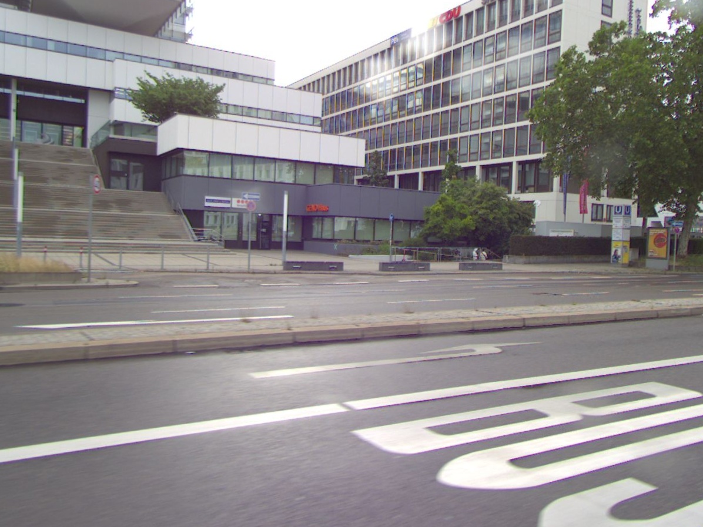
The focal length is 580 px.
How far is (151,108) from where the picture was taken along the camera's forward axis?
172 feet

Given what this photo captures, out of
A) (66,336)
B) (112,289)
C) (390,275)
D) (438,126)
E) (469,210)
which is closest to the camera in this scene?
(66,336)

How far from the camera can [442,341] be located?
9344 millimetres

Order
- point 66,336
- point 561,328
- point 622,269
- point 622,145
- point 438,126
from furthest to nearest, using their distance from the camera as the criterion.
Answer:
point 438,126 → point 622,145 → point 622,269 → point 561,328 → point 66,336

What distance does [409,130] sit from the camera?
240 ft

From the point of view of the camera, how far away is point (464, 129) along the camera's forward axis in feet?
212

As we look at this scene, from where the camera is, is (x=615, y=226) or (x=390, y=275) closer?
(x=390, y=275)

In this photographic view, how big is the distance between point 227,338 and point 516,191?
4434cm

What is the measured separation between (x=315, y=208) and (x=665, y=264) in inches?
950

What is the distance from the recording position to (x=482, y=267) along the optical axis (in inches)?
1205

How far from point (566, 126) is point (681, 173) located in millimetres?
7150

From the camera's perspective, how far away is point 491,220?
4675cm

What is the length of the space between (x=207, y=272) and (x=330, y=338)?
14468mm

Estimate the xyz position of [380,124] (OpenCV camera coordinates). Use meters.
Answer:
(3.97, -18.35, 78.84)

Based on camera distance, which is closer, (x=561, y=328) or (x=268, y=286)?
(x=561, y=328)

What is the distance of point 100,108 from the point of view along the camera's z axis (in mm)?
59573

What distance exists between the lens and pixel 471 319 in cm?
1016

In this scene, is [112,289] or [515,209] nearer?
[112,289]

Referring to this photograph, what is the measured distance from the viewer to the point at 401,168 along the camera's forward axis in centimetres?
7578

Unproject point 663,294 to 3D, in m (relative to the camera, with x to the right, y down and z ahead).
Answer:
(8.24, 0.79, 15.59)

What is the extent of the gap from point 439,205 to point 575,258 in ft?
34.2

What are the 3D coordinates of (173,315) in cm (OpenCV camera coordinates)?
(-353, 99, 1140)

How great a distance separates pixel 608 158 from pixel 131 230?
101ft
